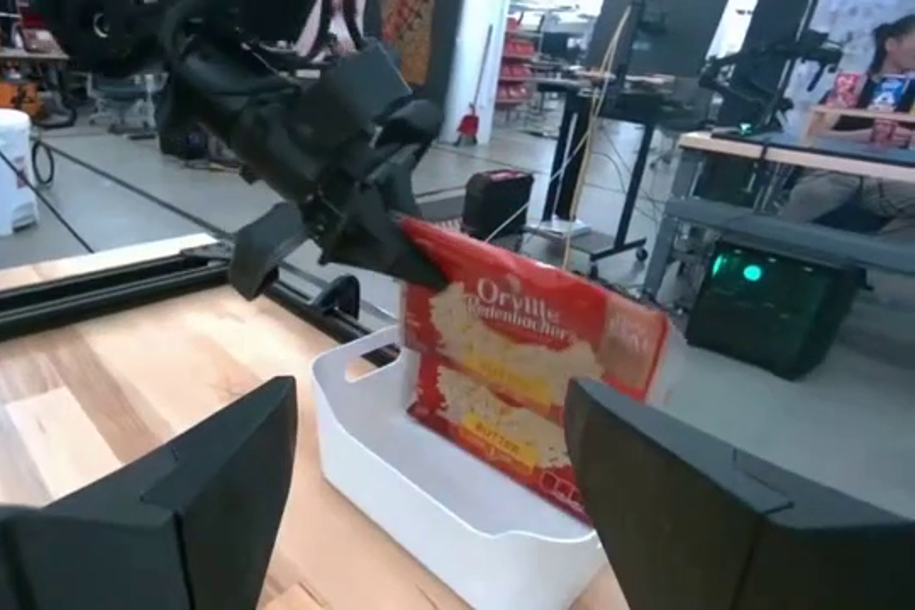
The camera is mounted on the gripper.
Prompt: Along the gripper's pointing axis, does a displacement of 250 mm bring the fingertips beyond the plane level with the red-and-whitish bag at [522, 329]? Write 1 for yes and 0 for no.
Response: 1

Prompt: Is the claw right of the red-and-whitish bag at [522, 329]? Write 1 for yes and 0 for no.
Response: 0

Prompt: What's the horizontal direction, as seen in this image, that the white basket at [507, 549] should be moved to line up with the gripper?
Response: left

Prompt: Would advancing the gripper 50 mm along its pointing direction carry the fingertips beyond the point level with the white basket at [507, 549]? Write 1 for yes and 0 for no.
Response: 0

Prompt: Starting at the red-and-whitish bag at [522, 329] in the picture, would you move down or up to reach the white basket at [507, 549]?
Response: down

